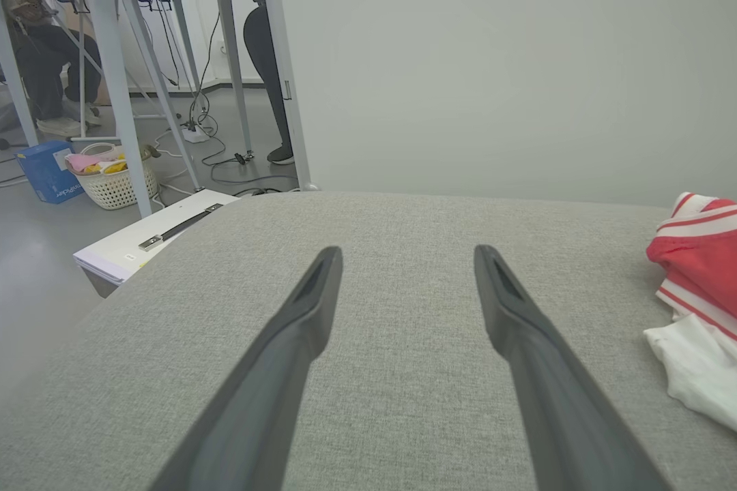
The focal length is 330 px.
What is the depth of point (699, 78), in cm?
46.4
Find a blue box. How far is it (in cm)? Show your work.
Position in the image: (56, 186)
Edge pixels: (40, 143), (61, 201)
Size in pixels = sqrt((61 - 40)**2 + (201 - 143)**2) = 62 px
Real size ~ 19.5 cm
Distance from the camera = focal length * real size / size in pixels = 330 * 19.5 / 62 = 103.8 cm
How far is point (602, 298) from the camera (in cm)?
25.0
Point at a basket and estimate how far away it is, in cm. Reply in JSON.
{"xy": [108, 189], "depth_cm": 100.6}
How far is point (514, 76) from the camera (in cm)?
51.0
